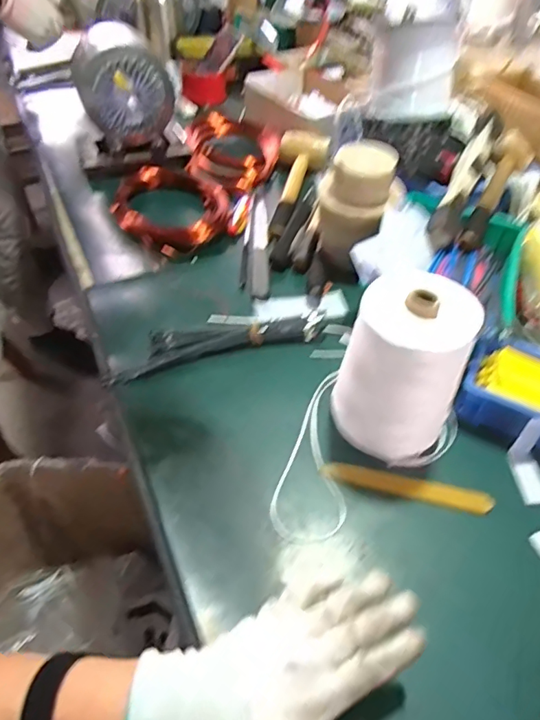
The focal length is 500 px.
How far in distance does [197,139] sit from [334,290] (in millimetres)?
501

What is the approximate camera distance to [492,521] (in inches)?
18.94

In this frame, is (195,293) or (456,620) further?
(195,293)

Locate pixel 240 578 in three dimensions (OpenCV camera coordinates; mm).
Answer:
(-26, 193, 440)

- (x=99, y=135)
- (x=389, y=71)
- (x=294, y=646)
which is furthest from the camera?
(x=99, y=135)

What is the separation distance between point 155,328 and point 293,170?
0.455 meters

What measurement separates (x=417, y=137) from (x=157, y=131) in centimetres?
46.2

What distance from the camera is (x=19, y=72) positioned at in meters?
1.195

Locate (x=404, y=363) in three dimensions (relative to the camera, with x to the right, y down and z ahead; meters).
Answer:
(0.118, 0.003, 0.437)

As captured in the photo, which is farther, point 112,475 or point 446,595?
point 112,475

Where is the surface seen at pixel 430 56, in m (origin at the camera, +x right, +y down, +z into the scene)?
(0.269, -0.508, 0.834)

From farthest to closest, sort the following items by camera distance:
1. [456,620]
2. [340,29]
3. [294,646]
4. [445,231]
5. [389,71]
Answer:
[340,29] > [389,71] > [445,231] > [456,620] > [294,646]

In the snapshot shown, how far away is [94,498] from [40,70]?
1.008 m

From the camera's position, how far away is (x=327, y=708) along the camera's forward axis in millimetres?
317

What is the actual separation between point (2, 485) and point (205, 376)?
0.481m

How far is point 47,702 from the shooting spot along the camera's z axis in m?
0.312

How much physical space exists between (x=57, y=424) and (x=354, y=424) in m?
1.077

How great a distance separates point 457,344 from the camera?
1.386 feet

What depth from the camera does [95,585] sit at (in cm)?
96.0

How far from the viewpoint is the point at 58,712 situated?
30.5 cm

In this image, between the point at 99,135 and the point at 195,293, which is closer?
the point at 195,293

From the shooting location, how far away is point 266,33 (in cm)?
124.4

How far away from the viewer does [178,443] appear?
0.528 metres
